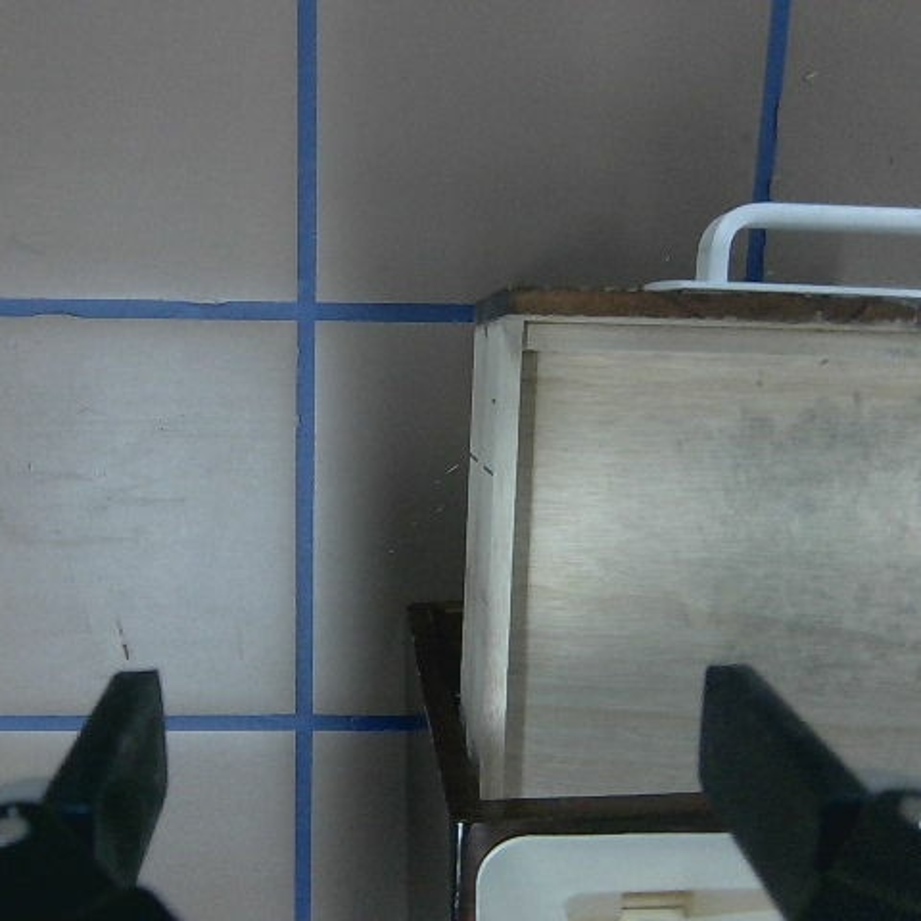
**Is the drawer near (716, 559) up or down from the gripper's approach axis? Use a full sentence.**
For pointing at the drawer near (716, 559), the required vertical shift in the gripper's own frame is down.

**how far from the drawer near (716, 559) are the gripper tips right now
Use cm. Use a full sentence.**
From the end effector fingertips to the drawer near (716, 559) it is 25.7 centimetres.

